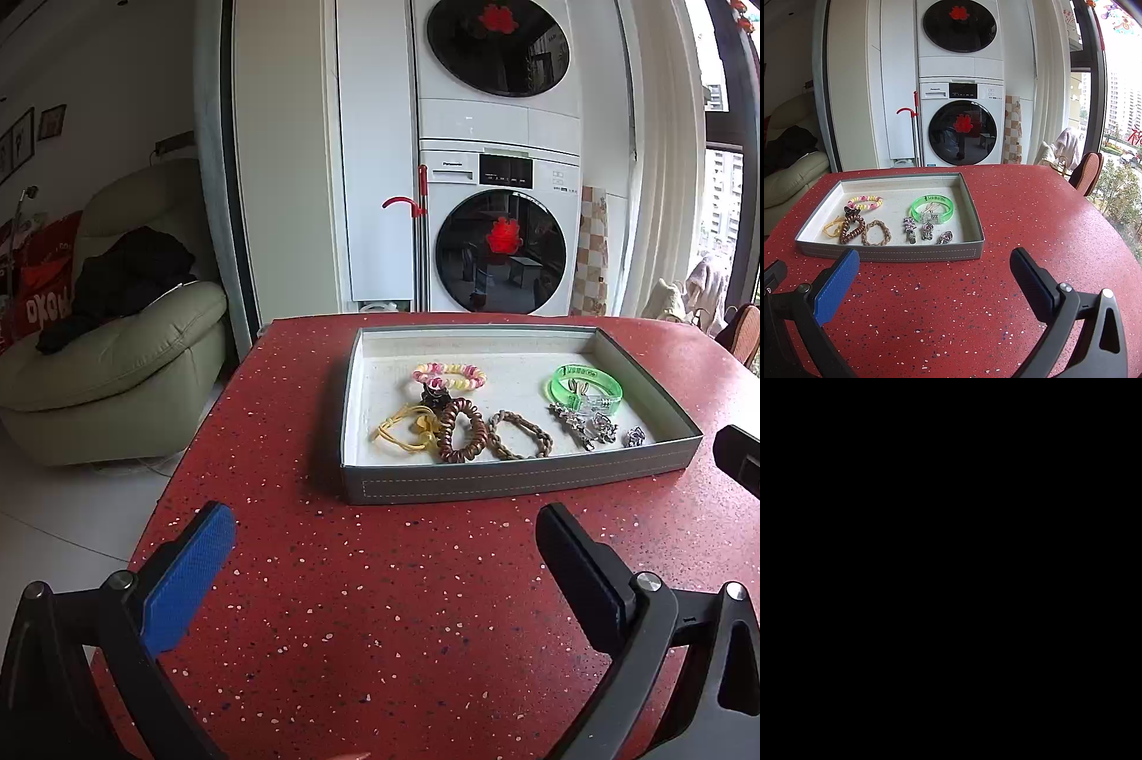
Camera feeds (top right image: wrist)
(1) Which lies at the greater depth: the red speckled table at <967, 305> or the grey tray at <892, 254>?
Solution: It would be the grey tray.
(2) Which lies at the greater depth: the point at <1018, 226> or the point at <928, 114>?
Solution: It would be the point at <928, 114>.
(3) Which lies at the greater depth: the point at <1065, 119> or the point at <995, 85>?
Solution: It would be the point at <995, 85>.
